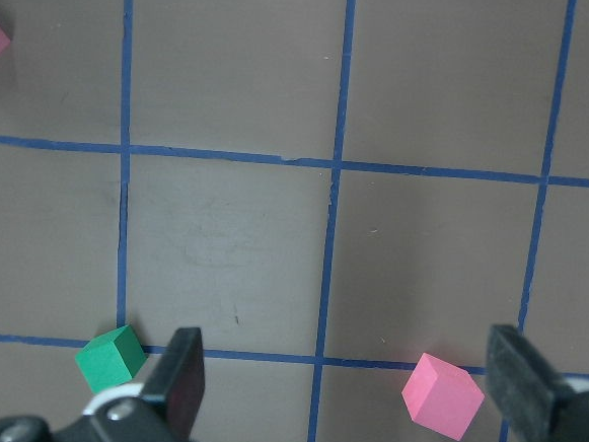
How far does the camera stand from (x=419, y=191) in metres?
0.54

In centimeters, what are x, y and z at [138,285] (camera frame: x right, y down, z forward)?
(-18.2, 7.5, 56.1)

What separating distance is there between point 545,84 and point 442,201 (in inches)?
6.72

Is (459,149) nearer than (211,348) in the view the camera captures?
Yes

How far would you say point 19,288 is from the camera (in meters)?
0.56

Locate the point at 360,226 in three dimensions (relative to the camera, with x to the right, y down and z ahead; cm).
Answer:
(7.6, 0.6, 54.5)

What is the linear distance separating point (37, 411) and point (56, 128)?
0.34 m

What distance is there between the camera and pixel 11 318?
1.869ft

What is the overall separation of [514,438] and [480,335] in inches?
5.73

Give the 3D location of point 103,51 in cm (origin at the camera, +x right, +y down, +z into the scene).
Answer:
(-20.7, -18.4, 52.0)

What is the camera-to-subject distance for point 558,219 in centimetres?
54.0

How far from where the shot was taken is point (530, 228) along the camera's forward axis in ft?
1.78

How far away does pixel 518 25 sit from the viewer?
508 mm

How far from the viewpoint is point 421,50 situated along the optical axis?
0.51 m

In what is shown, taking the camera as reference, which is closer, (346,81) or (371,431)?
(346,81)

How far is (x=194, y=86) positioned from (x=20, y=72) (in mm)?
189

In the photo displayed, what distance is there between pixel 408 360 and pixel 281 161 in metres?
0.28

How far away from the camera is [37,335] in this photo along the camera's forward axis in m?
0.57

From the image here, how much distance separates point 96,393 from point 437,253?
0.44 m

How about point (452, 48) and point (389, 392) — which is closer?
point (452, 48)

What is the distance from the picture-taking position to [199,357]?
0.461ft
